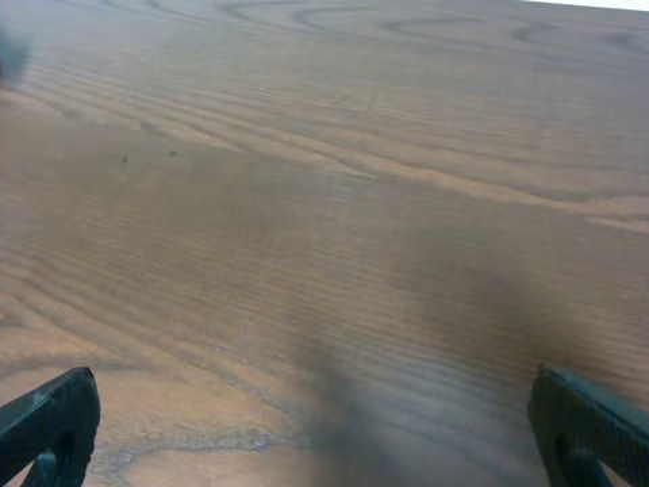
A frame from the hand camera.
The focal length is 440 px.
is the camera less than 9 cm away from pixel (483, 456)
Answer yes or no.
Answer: No
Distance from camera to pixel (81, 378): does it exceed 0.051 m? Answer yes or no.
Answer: Yes
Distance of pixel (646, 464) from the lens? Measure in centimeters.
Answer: 6.6
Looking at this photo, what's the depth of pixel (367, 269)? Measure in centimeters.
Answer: 26.7
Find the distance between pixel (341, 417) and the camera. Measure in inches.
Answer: 8.3
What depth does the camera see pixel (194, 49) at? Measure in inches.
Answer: 17.7
